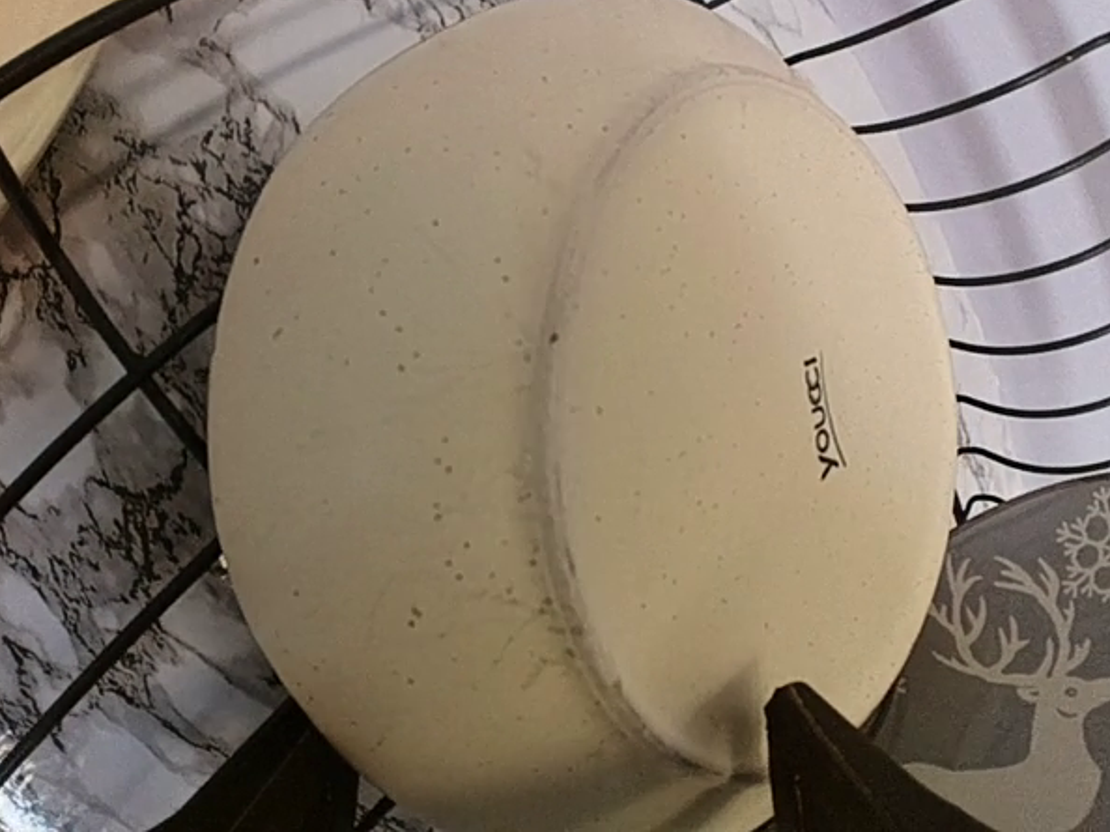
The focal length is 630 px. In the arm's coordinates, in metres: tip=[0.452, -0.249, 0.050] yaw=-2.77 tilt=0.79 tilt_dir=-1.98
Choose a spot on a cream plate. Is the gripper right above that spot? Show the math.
Cream plate: pixel (565, 384)
Going straight down, the gripper lands at: (563, 724)
Gap right in the image ~ -0.016 m
Gap up in the image ~ 0.051 m
Image right, in the arm's axes = (cos(yaw), sin(yaw)) = (cos(-2.77), sin(-2.77)) = (-0.932, -0.363)
Image up, in the arm's axes = (-sin(yaw), cos(yaw)) = (0.363, -0.932)
Move = gap right * image right + gap up * image up = -0.016 * (-0.932, -0.363) + 0.051 * (0.363, -0.932) = (0.033, -0.042) m
Goal = tip + move = (0.452, -0.249) + (0.033, -0.042) = (0.485, -0.291) m
Length of the move = sqrt(0.033**2 + (-0.042)**2) = 0.053 m
Lined up (within 0.02 m)? 0.053 >= 0.02, so no
